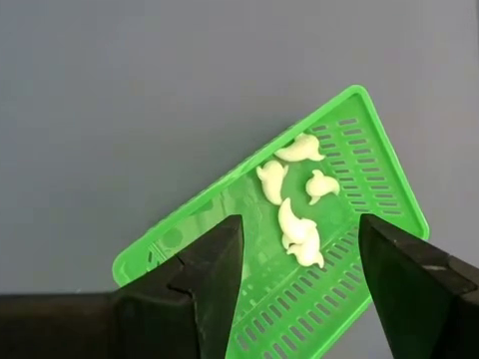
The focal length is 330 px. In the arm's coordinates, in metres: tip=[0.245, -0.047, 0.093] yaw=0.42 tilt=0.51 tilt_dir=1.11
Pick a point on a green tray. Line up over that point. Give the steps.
Green tray: at (302, 303)
Where the gripper would land: (221, 202)
Gap right in the picture ≈ 0.045 m
Gap up in the picture ≈ -0.063 m
Picture right, in the arm's axes = (cos(yaw), sin(yaw)) = (cos(0.42), sin(0.42)) = (0.913, 0.408)
Picture up, in the arm's axes = (-sin(yaw), cos(yaw)) = (-0.408, 0.913)
Move = gap right × picture right + gap up × picture up = 0.045 × (0.913, 0.408) + (-0.063) × (-0.408, 0.913) = (0.067, -0.039) m
Goal = tip + move = (0.245, -0.047) + (0.067, -0.039) = (0.312, -0.086) m
Distance to move = √(0.067² + (-0.039)²) = 0.078 m
Lined up before moving (within 0.02 m)? 0.078 ≥ 0.02, so no
